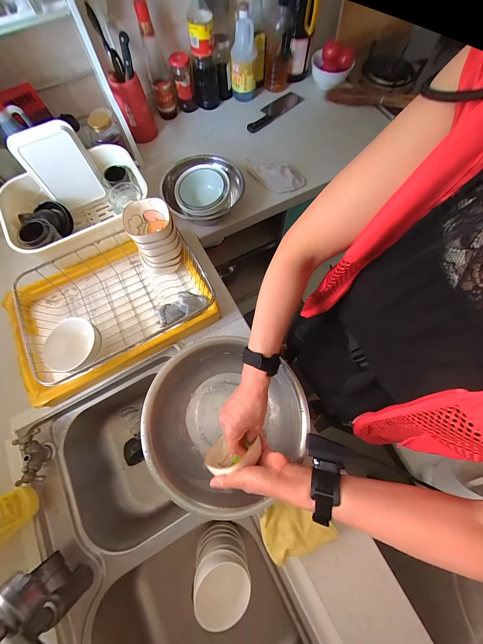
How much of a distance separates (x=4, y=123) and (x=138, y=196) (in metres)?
0.375

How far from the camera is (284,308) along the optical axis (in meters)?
0.341

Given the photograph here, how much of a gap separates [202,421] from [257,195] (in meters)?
0.634

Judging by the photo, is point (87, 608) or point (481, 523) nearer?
point (481, 523)

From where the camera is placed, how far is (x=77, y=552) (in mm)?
459

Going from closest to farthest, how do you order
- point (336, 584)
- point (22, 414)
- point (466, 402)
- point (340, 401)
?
1. point (466, 402)
2. point (340, 401)
3. point (336, 584)
4. point (22, 414)

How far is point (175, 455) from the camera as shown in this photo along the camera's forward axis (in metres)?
0.455

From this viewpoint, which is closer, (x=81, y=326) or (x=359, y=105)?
(x=81, y=326)

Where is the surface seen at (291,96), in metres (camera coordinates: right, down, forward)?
(0.189, -0.852, 0.901)

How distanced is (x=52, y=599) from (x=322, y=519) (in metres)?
0.447

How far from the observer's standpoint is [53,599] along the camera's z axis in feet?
1.230

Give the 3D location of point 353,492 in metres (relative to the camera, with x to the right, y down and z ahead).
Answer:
(0.140, 0.212, 0.297)

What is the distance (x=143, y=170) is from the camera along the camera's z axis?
79.2 centimetres

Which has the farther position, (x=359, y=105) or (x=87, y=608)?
(x=359, y=105)

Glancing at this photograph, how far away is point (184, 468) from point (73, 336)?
13.85 inches

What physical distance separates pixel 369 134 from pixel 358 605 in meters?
1.306

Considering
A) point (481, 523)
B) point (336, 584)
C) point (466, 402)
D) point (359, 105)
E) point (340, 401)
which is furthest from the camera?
point (359, 105)

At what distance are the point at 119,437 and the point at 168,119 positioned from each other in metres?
1.096

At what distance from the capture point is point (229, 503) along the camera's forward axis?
0.409 metres

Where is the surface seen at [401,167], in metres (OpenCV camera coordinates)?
(0.135, -0.130, 0.202)

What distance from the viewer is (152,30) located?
0.668 meters

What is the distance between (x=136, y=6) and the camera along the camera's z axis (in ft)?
2.073

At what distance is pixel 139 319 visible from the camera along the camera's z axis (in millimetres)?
582
